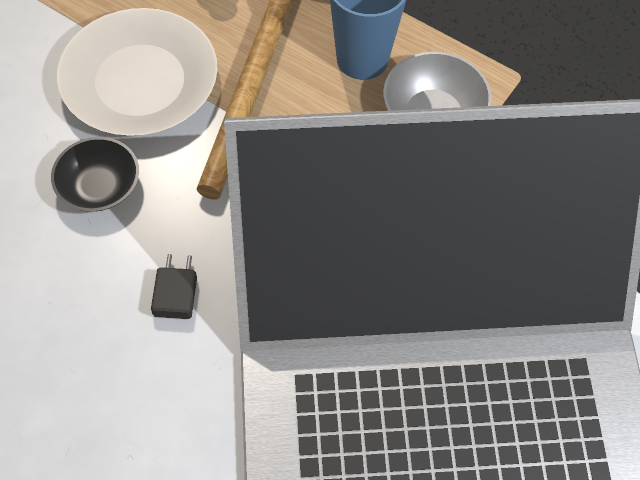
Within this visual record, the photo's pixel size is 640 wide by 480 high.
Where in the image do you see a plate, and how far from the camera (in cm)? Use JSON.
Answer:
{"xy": [137, 71], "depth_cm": 106.3}

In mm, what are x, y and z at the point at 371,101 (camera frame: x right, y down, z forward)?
(54, -145, 1055)

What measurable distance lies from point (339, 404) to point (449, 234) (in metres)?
0.18

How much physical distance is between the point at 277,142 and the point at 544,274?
267 mm

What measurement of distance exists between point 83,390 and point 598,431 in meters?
0.46

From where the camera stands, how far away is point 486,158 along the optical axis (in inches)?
32.88

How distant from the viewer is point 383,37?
1002mm

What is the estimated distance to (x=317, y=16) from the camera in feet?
3.64

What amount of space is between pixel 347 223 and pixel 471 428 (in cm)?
20.9

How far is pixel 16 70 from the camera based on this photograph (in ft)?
3.50

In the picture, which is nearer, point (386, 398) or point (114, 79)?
point (386, 398)

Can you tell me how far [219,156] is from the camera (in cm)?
98.8

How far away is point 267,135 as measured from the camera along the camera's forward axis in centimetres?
81.3

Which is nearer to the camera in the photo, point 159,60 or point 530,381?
point 530,381

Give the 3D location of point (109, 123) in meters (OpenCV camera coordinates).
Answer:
(-0.213, -0.118, 1.018)

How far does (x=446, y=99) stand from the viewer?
1053 millimetres

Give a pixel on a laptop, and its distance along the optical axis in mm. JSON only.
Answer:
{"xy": [438, 292], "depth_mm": 891}

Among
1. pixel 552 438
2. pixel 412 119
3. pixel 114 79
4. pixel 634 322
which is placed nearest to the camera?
pixel 412 119

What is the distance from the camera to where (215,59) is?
1.05 metres
